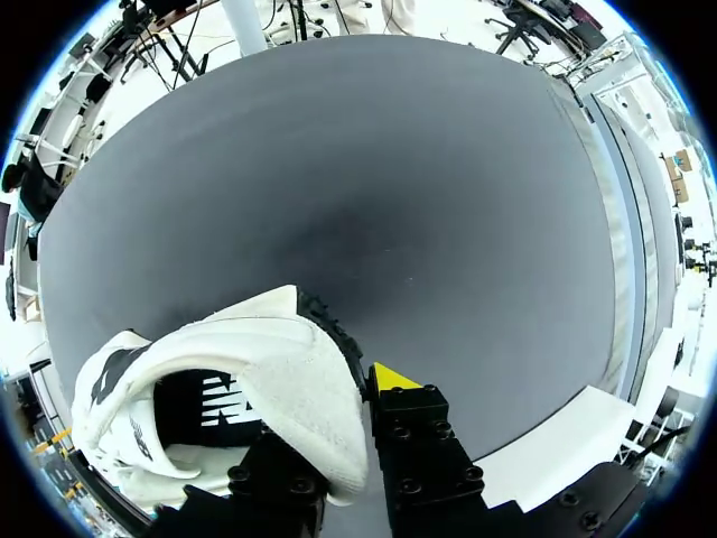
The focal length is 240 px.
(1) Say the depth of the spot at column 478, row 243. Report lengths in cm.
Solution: 23.6
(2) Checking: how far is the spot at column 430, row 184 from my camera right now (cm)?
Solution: 23.3
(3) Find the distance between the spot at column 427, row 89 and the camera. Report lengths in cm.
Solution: 23.4
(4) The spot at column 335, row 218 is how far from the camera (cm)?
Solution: 22.7
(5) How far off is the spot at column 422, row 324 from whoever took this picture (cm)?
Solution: 23.2
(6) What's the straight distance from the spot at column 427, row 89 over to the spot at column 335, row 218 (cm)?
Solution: 22.4
